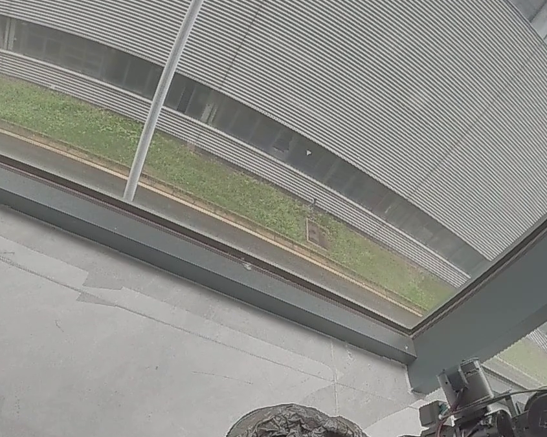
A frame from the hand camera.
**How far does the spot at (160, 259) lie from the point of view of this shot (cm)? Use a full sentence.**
The spot at (160, 259) lies at roughly 63.1cm from the camera.

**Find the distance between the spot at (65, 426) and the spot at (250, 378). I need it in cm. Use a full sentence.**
The vector from the spot at (65, 426) to the spot at (250, 378) has a length of 32.7cm.

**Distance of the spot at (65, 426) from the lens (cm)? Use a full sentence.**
The range from the camera to the spot at (65, 426) is 33.8cm.

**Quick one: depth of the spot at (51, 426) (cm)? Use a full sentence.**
The spot at (51, 426) lies at roughly 32.8cm from the camera.

